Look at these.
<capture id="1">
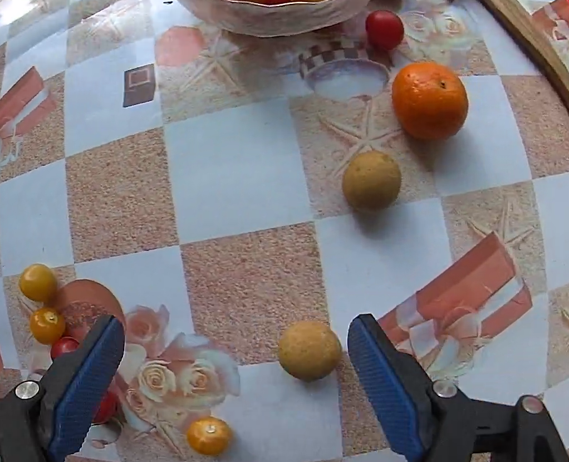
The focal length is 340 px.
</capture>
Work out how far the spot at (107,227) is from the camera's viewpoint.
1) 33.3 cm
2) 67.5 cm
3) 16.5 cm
3) 16.5 cm
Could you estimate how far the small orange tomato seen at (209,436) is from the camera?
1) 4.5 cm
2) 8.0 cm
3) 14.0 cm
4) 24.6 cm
3) 14.0 cm
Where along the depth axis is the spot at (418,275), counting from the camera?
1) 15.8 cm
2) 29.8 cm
1) 15.8 cm
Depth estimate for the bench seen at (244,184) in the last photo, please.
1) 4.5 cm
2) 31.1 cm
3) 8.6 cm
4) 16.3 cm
4) 16.3 cm
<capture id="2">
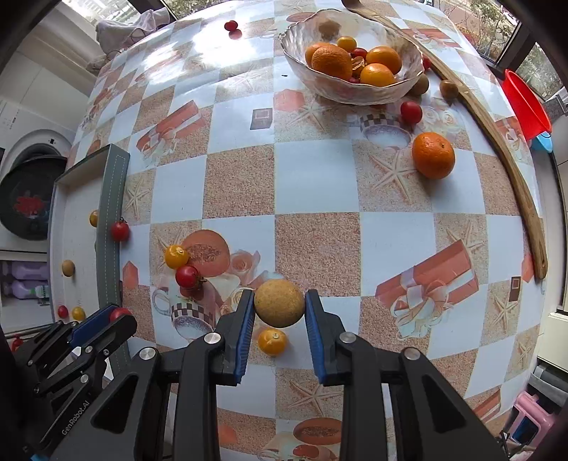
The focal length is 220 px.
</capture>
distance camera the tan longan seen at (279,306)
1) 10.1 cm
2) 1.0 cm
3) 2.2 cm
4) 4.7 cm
1) 10.1 cm
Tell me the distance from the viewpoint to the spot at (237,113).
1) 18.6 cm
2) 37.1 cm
1) 18.6 cm
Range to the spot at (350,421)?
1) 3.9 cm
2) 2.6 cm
1) 3.9 cm
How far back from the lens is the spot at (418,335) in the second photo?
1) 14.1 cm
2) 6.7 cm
1) 14.1 cm
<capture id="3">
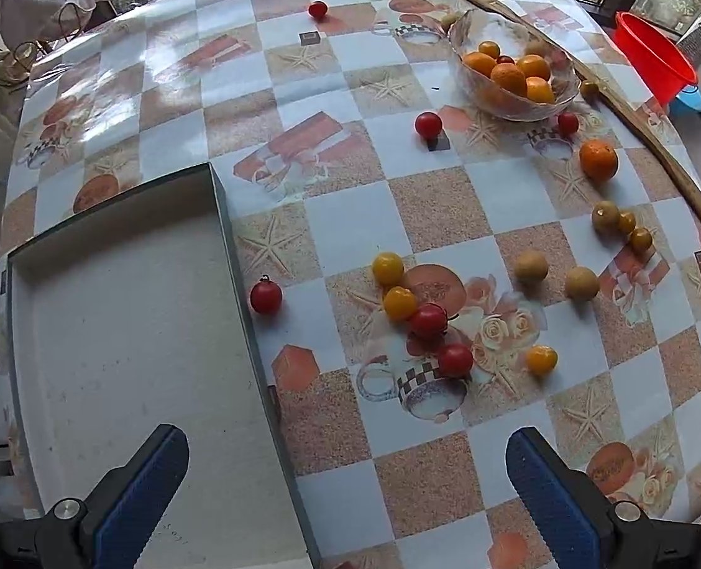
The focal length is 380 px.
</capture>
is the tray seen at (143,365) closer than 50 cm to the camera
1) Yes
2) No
1) Yes
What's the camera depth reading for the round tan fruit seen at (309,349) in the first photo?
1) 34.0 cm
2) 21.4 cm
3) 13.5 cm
3) 13.5 cm
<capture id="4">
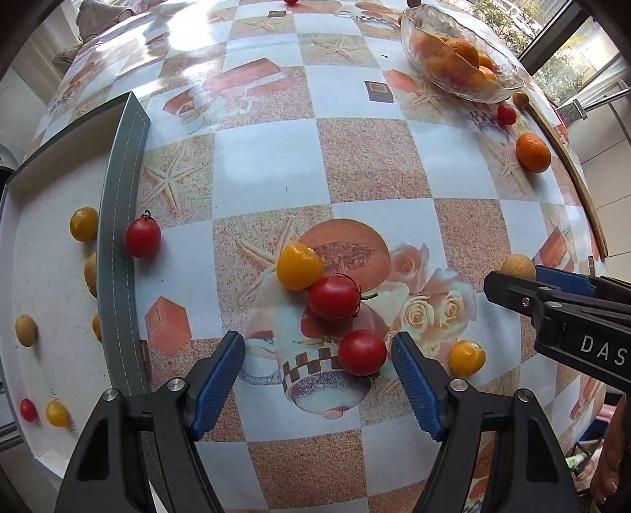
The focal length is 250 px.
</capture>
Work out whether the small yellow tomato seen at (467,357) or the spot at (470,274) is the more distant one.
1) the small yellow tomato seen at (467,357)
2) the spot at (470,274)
2) the spot at (470,274)
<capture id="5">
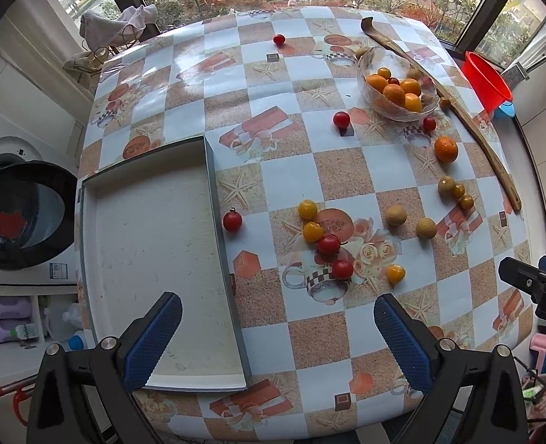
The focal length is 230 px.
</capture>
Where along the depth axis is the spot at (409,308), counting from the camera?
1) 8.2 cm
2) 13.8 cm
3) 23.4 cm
3) 23.4 cm
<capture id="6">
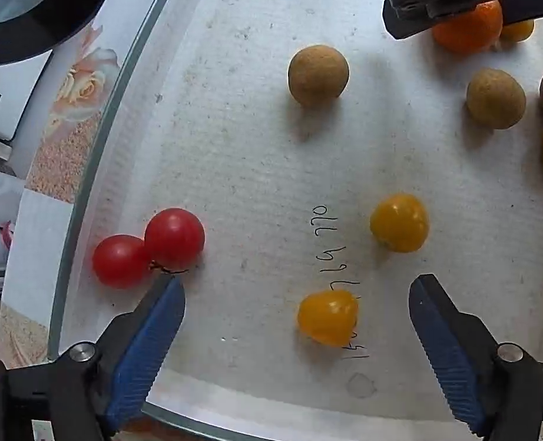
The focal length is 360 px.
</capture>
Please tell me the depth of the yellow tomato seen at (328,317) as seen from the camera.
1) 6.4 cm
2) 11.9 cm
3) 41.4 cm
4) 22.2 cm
2) 11.9 cm
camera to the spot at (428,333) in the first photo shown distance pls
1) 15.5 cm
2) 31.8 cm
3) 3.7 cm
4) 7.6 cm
1) 15.5 cm
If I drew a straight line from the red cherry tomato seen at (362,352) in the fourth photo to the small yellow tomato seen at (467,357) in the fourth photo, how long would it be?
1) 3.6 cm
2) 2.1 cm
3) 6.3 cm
3) 6.3 cm
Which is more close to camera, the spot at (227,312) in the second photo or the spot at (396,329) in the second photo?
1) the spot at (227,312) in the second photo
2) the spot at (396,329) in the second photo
2) the spot at (396,329) in the second photo
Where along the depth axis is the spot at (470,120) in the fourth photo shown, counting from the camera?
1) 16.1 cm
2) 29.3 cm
1) 16.1 cm
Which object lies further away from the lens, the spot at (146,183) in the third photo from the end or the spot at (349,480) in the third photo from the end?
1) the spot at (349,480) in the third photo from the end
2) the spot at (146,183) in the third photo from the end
2) the spot at (146,183) in the third photo from the end
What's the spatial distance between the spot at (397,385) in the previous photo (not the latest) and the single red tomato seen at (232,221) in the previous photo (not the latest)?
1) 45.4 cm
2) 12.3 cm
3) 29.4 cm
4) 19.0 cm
3) 29.4 cm
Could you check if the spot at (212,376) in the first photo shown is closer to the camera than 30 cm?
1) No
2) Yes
2) Yes
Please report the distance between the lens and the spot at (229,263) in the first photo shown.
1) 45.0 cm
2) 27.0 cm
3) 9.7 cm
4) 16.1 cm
4) 16.1 cm
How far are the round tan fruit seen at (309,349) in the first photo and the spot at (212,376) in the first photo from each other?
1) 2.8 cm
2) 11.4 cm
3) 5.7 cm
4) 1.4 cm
3) 5.7 cm
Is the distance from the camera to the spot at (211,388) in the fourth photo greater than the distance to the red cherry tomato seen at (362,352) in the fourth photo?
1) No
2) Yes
1) No
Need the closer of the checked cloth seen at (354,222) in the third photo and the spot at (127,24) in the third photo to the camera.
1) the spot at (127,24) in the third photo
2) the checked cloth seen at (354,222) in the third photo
2) the checked cloth seen at (354,222) in the third photo
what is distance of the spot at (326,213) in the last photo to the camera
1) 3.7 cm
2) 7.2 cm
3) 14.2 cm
3) 14.2 cm
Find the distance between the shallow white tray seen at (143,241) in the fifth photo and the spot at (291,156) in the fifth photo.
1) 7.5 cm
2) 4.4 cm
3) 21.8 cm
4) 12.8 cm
3) 21.8 cm
